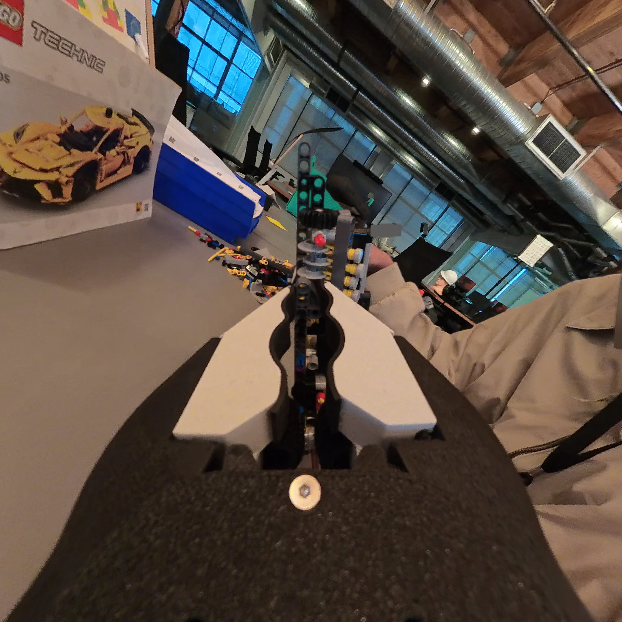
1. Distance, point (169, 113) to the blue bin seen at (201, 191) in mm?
roughly 135 mm
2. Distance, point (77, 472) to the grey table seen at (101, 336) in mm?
roughly 108 mm
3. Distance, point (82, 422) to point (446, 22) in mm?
roughly 4841 mm
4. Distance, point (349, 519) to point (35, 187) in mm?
roughly 338 mm
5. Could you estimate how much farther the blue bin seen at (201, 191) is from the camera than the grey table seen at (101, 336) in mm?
roughly 281 mm
